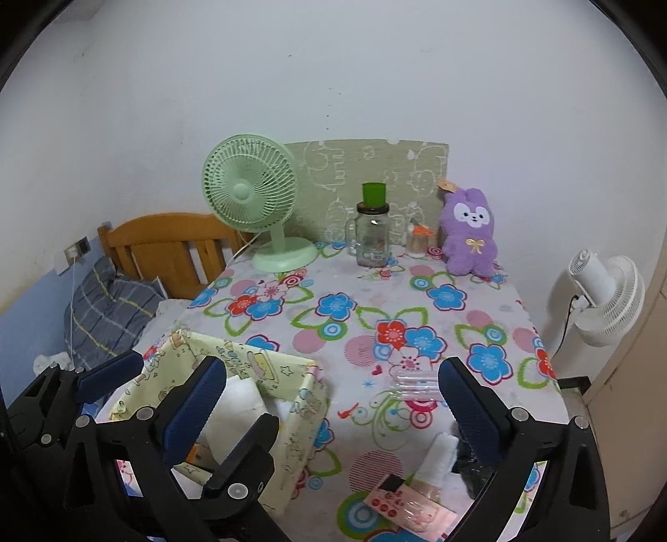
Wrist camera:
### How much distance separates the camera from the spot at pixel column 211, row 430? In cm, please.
20.2 cm, roughly.

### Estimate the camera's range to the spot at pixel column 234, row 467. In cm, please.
Its depth is about 7.1 cm.

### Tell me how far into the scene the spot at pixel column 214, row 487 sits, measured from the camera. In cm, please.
Depth: 6.1 cm.

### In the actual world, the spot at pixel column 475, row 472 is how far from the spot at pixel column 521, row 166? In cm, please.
About 68.1 cm, straight-line.

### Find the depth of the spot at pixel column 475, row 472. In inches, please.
Roughly 7.1 in from the viewpoint.

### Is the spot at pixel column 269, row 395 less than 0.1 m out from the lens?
No

